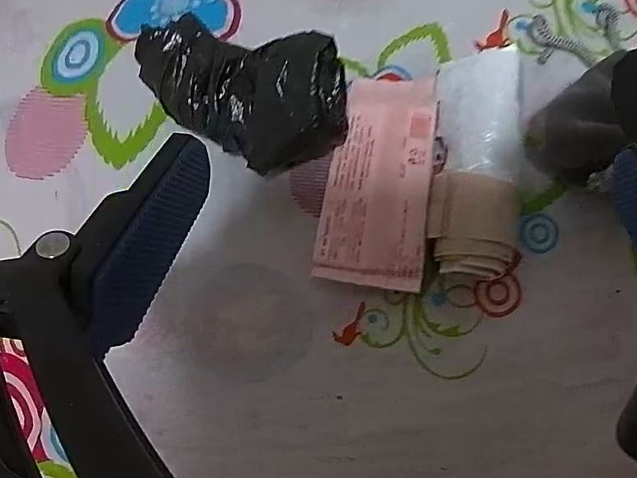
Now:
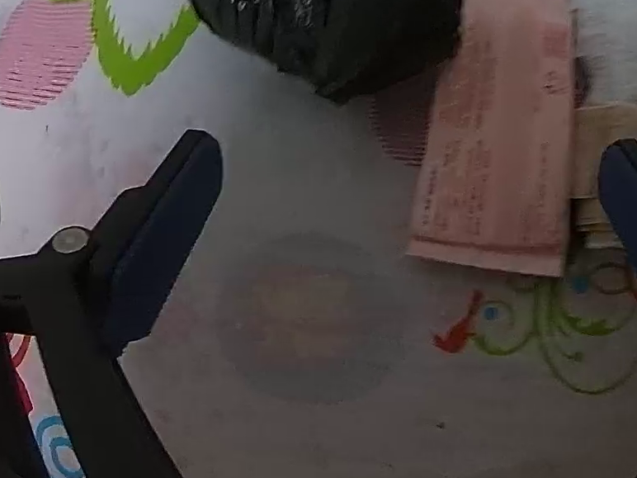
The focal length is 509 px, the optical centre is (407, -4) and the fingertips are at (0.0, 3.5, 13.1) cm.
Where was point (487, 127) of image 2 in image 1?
[366, 189]
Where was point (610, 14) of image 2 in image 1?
[460, 106]
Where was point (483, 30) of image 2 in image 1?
[367, 120]
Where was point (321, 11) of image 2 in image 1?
[248, 111]
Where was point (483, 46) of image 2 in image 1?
[366, 131]
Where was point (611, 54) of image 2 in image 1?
[459, 135]
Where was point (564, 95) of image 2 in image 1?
[424, 165]
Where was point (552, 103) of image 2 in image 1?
[413, 171]
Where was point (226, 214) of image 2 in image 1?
[189, 253]
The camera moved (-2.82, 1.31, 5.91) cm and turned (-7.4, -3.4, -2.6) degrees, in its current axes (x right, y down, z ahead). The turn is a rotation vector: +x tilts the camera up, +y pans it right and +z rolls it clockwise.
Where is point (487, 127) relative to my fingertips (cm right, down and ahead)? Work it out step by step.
Same point in image 1: (366, 189)
Lens distortion: small
Corrected for the turn = (366, 189) rotated by (7.4, 3.4, 2.6) degrees = (390, 115)
Parallax in x = 390 - 487 = -97 px
Pixels from centre = 390 - 407 = -17 px
Depth = (focal length * move right - pixels from centre * move ahead) / parallax = (509 * (-2.82) - (-17) * 5.91) / (-97) = (-1435.38 - (-100.47)) / (-97) = -1334.91 / (-97) = 13.8 cm
Right of the camera ≈ 2.3 cm
Down from the camera ≈ 3.7 cm
Offset = (right, down, depth) - fingertips = (2.3, 3.7, 13.8) - (0.0, 3.5, 13.1) = (2.3, 0.2, 0.7) cm
Would closing now pinch that exact spot? maybe
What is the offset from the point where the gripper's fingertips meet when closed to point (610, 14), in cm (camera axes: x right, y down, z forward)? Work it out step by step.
Same point in image 1: (460, 106)
Lens distortion: too large to triangulate
Estimated depth ≈ 14.5 cm
Right of the camera ≈ 6.1 cm
Down from the camera ≈ 0.5 cm
Offset = (right, down, depth) - fingertips = (6.1, 0.5, 14.5) - (0.0, 3.5, 13.1) = (6.1, -3.0, 1.4) cm
Would closing now pinch that exact spot? no
